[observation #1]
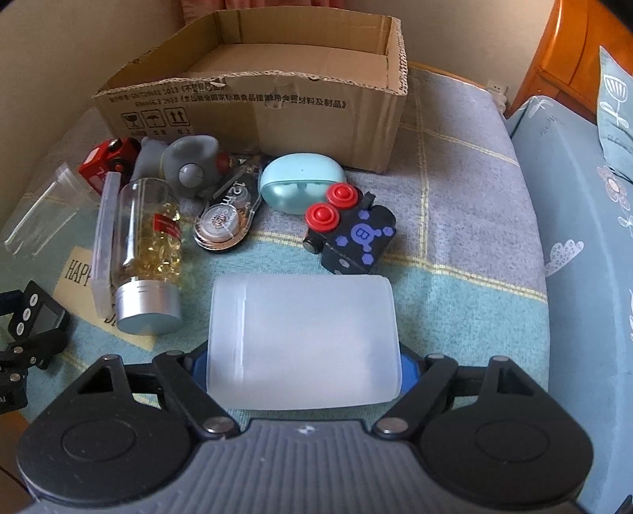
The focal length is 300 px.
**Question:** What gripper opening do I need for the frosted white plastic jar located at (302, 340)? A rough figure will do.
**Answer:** Measured across, the frosted white plastic jar located at (302, 340) comes to 53 millimeters.

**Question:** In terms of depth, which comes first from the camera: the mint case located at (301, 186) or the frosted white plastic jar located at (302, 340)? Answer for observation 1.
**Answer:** Between the frosted white plastic jar located at (302, 340) and the mint case located at (301, 186), the nearer to the camera turns out to be the frosted white plastic jar.

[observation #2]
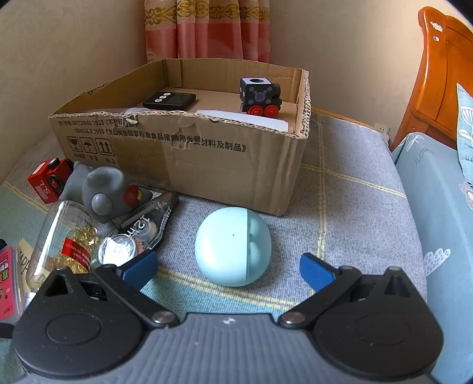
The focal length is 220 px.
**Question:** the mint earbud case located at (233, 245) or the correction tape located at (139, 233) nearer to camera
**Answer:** In the comparison between the mint earbud case located at (233, 245) and the correction tape located at (139, 233), the closer to the camera is the mint earbud case.

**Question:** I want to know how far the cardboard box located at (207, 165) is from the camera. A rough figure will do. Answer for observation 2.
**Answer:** Looking through the camera, the cardboard box located at (207, 165) is about 155 millimeters away.

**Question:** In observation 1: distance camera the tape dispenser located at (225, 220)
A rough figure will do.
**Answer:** The depth of the tape dispenser located at (225, 220) is 187 millimeters.

